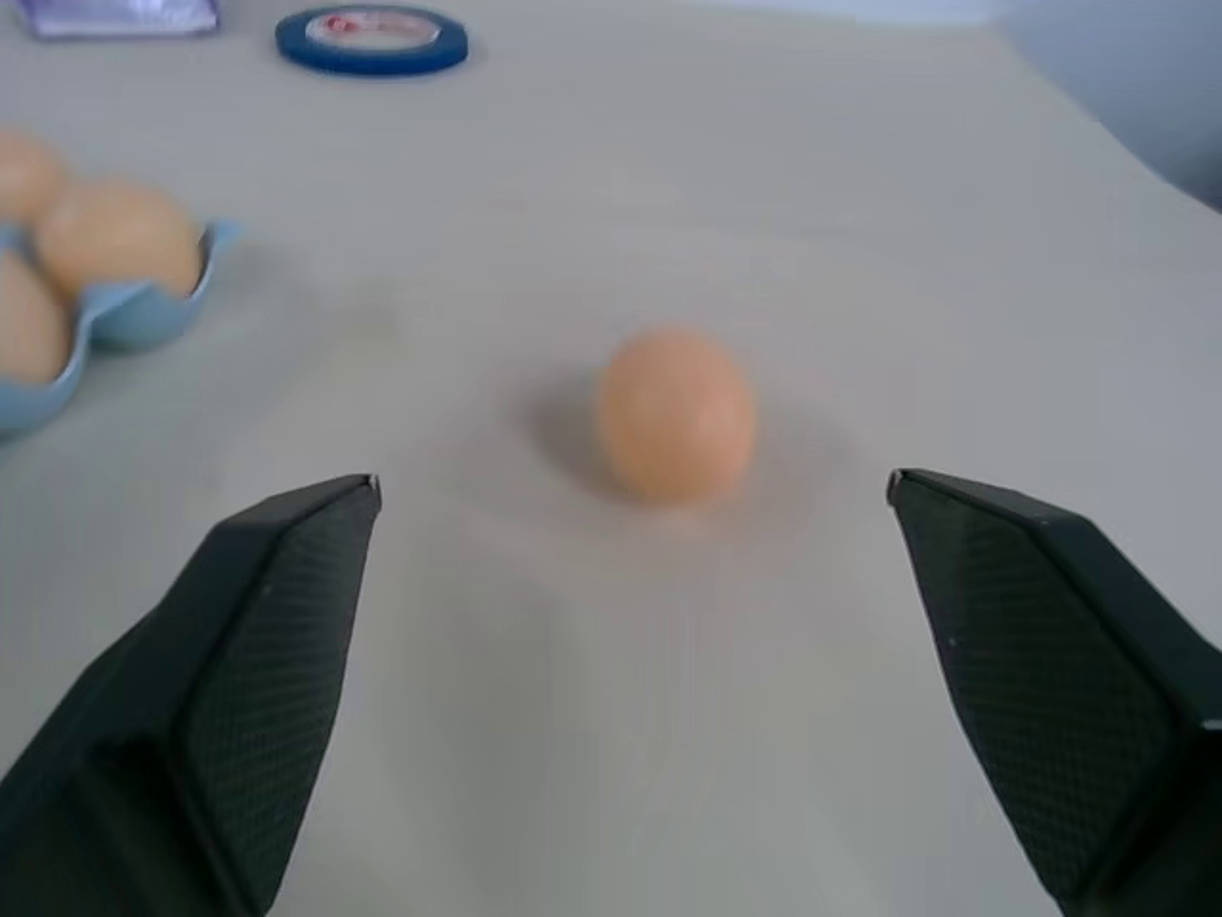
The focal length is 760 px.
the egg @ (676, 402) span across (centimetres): 3.8
